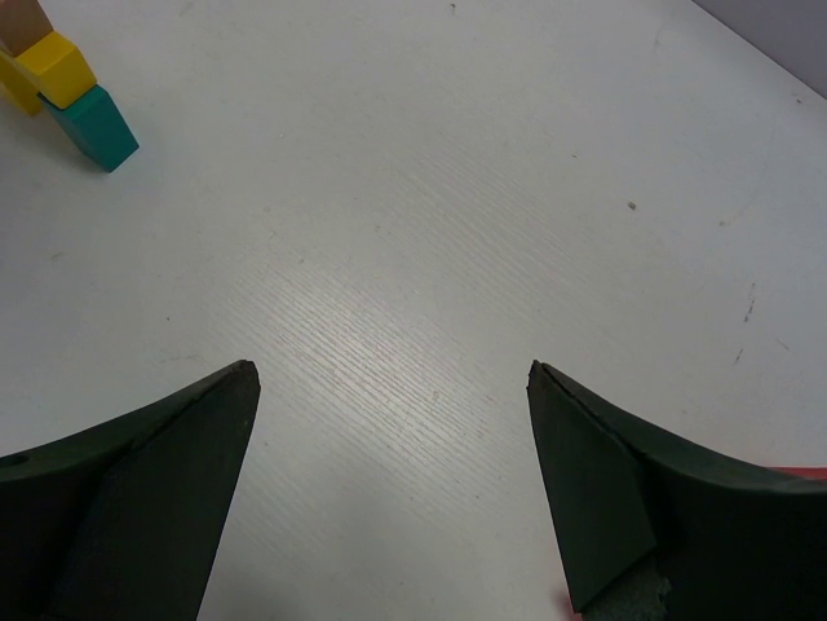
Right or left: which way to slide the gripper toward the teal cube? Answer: left
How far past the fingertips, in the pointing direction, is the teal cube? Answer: 17.6 cm
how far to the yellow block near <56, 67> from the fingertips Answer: 23.9 cm
